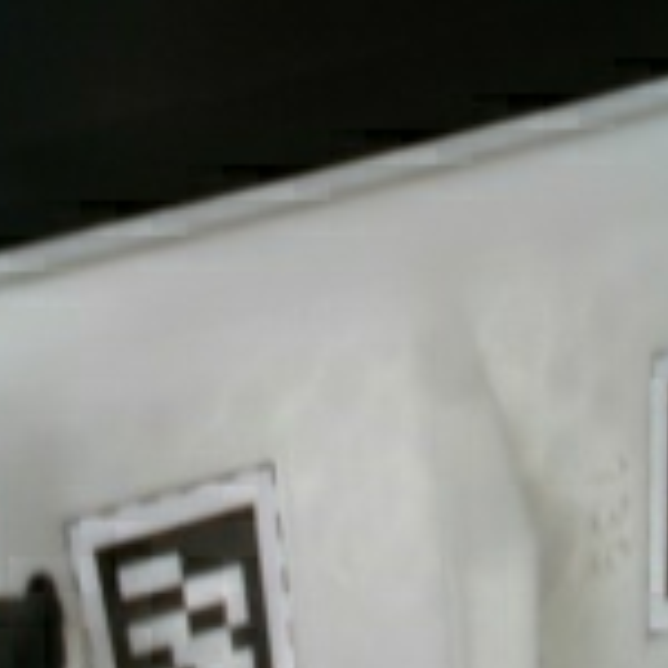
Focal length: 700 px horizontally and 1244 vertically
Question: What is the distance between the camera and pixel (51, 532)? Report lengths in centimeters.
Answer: 8.9 cm

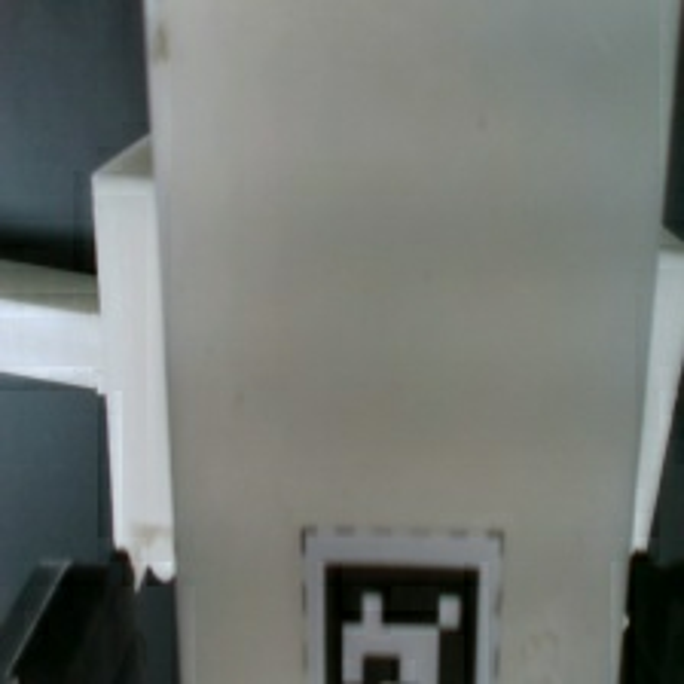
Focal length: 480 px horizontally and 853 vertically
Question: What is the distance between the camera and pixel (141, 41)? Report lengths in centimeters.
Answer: 22.0 cm

